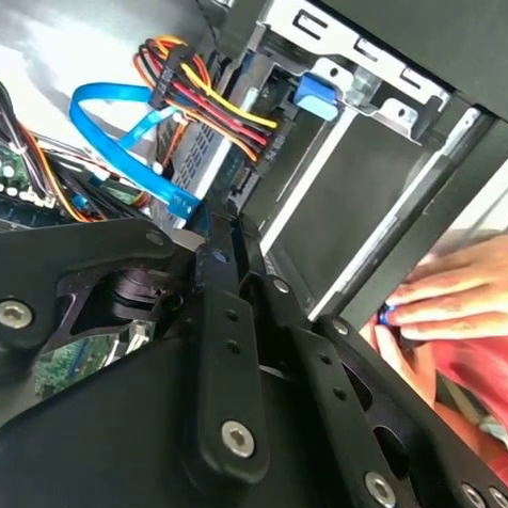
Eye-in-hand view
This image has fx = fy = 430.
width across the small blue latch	0.7 inches
